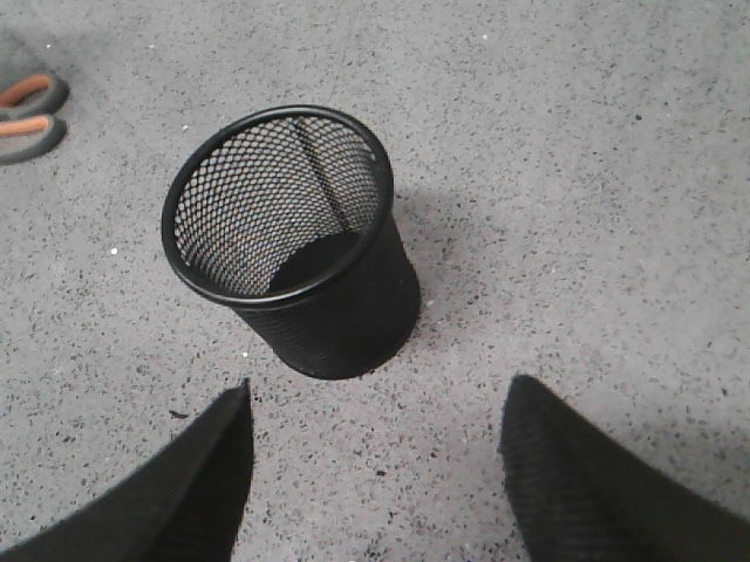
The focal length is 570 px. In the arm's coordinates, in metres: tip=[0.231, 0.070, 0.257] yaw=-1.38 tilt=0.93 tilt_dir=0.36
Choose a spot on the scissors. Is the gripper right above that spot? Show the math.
Scissors: at (27, 120)
Spot straight below the gripper: (461, 519)
Gap right in the image: about -0.270 m
Gap up in the image: about 0.271 m
Image right, in the arm's axes = (cos(yaw), sin(yaw)) = (cos(-1.38), sin(-1.38)) = (0.190, -0.982)
Image up, in the arm's axes = (-sin(yaw), cos(yaw)) = (0.982, 0.190)
Move = gap right * image right + gap up * image up = -0.270 * (0.190, -0.982) + 0.271 * (0.982, 0.190) = (0.215, 0.317) m
Target = tip + move = (0.231, 0.070) + (0.215, 0.317) = (0.446, 0.387) m
Length of the move = sqrt(0.215^2 + 0.317^2) = 0.383 m
Lined up (within 0.02 m)? 0.383 >= 0.02, so no
